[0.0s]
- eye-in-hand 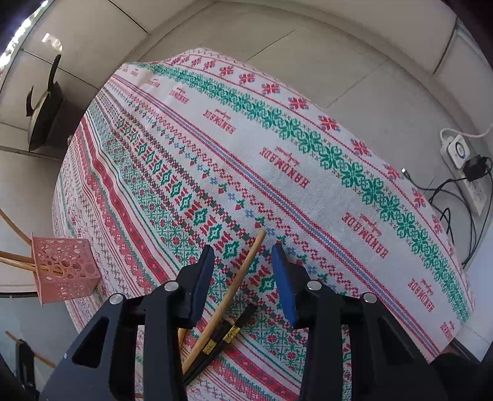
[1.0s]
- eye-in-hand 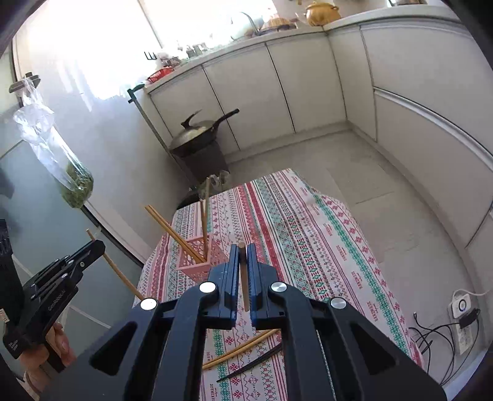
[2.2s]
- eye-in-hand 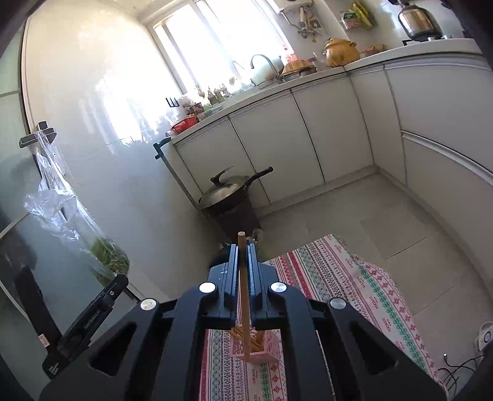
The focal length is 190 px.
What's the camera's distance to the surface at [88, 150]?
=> 50.7 cm.
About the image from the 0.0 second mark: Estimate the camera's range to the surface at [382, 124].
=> 32.0 cm.
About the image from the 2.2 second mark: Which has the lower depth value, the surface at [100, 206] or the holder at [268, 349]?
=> The holder at [268, 349].
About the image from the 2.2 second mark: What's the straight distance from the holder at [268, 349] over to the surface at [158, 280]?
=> 54.7 cm.
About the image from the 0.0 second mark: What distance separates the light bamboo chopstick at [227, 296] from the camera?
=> 12.4 cm.
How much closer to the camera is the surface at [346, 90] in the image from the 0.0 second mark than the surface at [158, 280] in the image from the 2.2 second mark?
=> 31.3 cm.
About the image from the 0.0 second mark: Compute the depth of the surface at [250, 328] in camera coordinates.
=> 12.0 cm.
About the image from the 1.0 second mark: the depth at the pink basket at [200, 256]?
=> 39.2 cm.
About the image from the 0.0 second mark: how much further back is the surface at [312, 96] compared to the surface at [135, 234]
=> 21.5 cm.
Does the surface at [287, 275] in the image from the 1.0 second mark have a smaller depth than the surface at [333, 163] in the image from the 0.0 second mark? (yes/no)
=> No.
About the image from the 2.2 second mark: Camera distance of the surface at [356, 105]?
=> 90.4 cm.
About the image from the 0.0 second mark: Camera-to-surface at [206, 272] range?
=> 9.4 cm.
